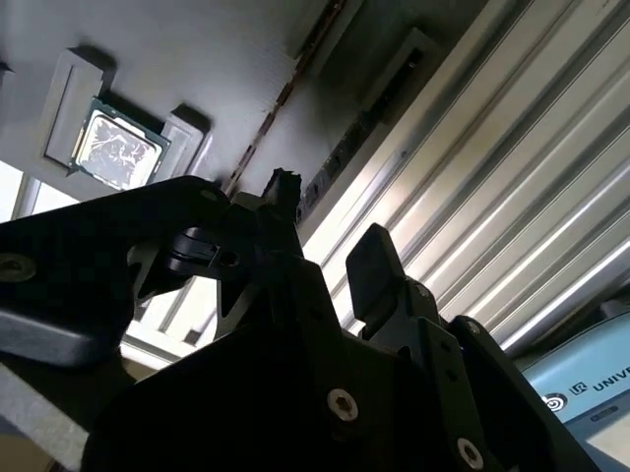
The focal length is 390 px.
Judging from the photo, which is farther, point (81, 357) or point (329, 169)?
point (329, 169)

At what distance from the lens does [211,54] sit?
169mm

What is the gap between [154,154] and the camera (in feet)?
0.590

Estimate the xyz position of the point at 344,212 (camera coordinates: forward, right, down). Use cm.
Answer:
(21.2, 1.6, -1.2)

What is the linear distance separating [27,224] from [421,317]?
0.088 m

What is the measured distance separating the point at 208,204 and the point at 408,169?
0.411ft

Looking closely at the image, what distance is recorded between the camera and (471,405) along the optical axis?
0.076 metres

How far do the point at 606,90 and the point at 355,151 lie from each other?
0.122 metres

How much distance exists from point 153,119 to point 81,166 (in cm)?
4.1

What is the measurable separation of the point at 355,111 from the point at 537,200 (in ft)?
0.366

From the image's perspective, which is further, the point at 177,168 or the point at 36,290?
the point at 177,168

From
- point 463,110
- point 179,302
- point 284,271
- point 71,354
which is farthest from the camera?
point 179,302

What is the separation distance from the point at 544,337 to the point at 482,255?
85mm

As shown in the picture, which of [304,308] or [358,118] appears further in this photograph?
[358,118]

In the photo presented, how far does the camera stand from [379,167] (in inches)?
7.82

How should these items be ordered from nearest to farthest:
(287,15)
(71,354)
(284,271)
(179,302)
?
1. (71,354)
2. (284,271)
3. (287,15)
4. (179,302)

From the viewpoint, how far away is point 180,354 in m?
0.266

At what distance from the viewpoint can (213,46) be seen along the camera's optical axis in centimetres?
16.7

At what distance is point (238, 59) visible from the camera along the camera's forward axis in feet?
0.556

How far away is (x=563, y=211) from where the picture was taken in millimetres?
211

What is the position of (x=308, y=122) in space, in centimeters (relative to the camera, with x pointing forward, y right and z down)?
(18.2, -0.2, -5.3)

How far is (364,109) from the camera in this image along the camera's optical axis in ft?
0.528

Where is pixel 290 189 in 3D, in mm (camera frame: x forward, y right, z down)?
(133, -8, -16)
